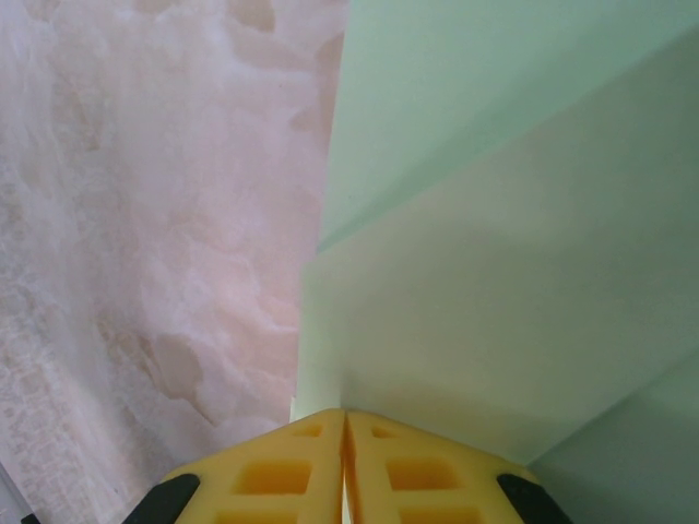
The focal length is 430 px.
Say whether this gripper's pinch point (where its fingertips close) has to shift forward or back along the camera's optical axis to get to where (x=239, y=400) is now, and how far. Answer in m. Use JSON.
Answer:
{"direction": "forward", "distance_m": 0.023}

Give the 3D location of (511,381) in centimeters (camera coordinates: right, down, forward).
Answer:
(2.4, 1.7, 6.4)

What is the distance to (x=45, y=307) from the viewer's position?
21.2cm

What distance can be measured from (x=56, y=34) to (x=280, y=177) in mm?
104

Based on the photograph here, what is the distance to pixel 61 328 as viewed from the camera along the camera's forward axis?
202 mm

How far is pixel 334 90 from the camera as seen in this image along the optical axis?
0.236ft

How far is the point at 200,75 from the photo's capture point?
0.09 m

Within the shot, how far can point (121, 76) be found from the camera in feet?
0.37

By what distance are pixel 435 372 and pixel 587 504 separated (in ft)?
0.09

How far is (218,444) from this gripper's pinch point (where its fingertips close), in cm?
5.9

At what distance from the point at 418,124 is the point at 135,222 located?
9.9 cm

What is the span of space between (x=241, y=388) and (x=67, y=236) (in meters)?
0.11

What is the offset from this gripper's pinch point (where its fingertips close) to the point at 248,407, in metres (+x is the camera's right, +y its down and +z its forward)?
(-0.028, 0.002, 0.021)

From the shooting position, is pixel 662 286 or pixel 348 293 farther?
pixel 348 293

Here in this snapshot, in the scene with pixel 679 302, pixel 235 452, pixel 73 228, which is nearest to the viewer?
pixel 679 302

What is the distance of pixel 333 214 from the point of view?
7.8 cm

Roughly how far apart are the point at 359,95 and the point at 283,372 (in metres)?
0.06

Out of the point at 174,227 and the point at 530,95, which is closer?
the point at 530,95

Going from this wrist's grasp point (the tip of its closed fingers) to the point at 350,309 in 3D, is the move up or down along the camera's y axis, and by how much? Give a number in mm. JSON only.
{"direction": "up", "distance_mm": 27}

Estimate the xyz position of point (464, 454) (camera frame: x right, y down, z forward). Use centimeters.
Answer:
(1.8, 3.0, 6.9)

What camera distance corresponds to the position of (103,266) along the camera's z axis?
0.15 metres

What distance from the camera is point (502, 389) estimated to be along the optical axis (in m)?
0.07

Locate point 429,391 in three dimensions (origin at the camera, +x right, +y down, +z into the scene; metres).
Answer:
(0.014, 0.021, 0.074)

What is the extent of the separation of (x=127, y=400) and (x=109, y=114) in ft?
0.36

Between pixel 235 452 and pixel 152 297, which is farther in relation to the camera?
pixel 152 297

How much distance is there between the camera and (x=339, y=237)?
0.08 metres

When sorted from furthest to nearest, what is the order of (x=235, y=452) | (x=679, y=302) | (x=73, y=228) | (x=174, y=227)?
(x=73, y=228) → (x=174, y=227) → (x=235, y=452) → (x=679, y=302)
